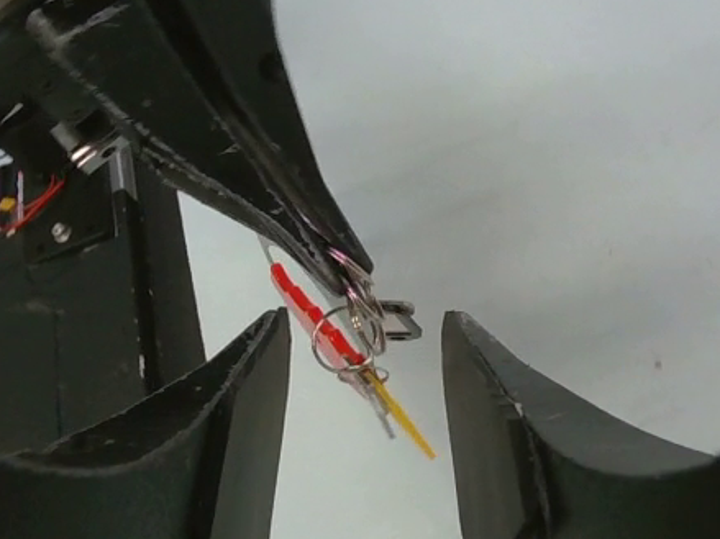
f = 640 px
For this image, determine the depth of point x=446, y=99.

46.2 centimetres.

For this image, determine the depth of point x=146, y=346.

43.0 centimetres.

For this image, determine the depth of point x=217, y=297.

43.5 centimetres.

For this image, determine the depth of point x=130, y=5.

13.8 centimetres.

For this image, determine the depth of point x=491, y=259.

39.7 centimetres.

For this image, determine the depth of point x=684, y=20.

44.7 centimetres.

